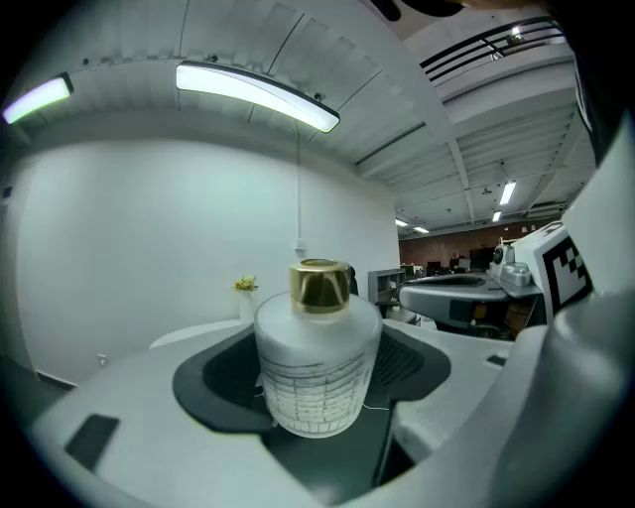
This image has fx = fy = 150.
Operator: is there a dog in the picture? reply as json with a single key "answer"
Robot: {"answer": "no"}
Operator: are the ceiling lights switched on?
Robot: yes, they're on
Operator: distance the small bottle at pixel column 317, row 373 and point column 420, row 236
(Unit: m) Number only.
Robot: 6.98
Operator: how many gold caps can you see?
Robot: there is one gold cap.
